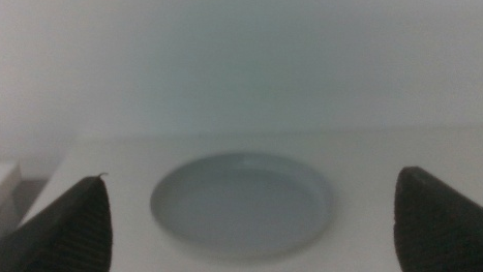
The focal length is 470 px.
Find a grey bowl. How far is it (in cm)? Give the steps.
Position in the image: (243, 207)
Endpoints: (150, 206), (335, 206)
Size in pixels = 335 − 150 = 185 px
Actual size ≈ 18.7 cm
Distance = focal length × actual size / size in pixels = 470 × 18.7 / 185 = 47.5 cm
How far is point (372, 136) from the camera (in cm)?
64.1
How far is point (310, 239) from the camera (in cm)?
42.0
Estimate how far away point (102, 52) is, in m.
0.61
